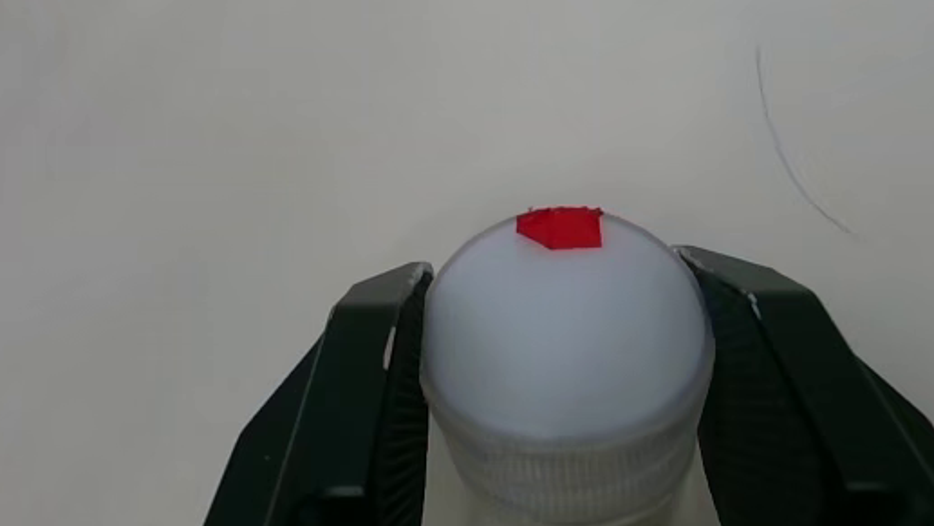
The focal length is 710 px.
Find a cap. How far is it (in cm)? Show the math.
Position in the image: (566, 324)
Edges: (423, 357), (709, 383)
Size in the image = sqrt((709 - 423)^2 + (383 - 357)^2) = 287 px
Physical size ≈ 3.3 cm
Distance = focal length * physical size / size in the image = 710 * 3.3 / 287 = 8.2 cm
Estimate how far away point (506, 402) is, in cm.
7.6
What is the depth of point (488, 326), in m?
0.08
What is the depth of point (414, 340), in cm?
8.2
